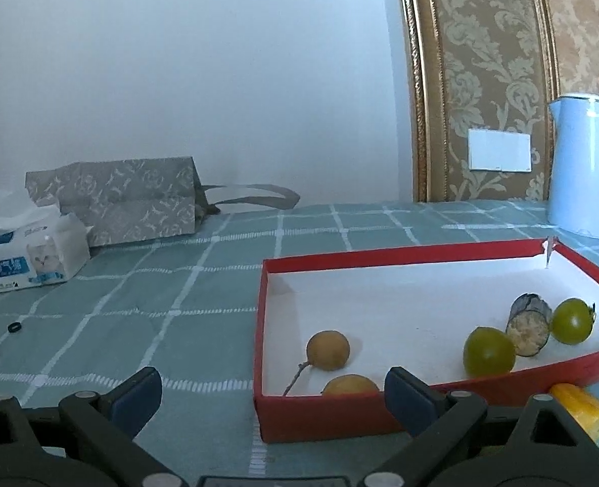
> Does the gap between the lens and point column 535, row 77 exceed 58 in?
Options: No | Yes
No
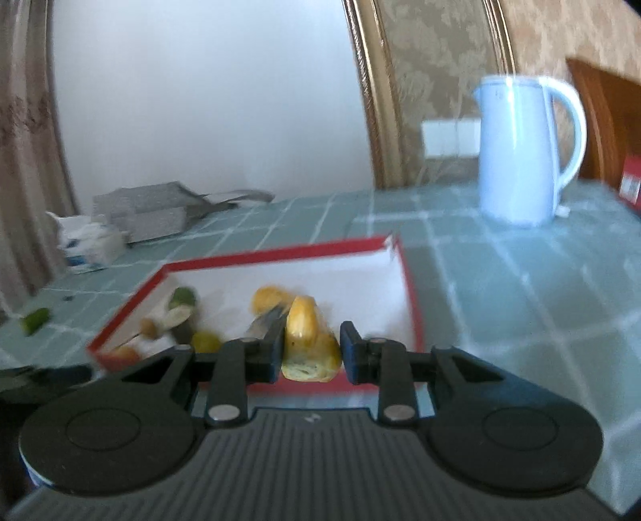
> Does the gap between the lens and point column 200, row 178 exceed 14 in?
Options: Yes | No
Yes
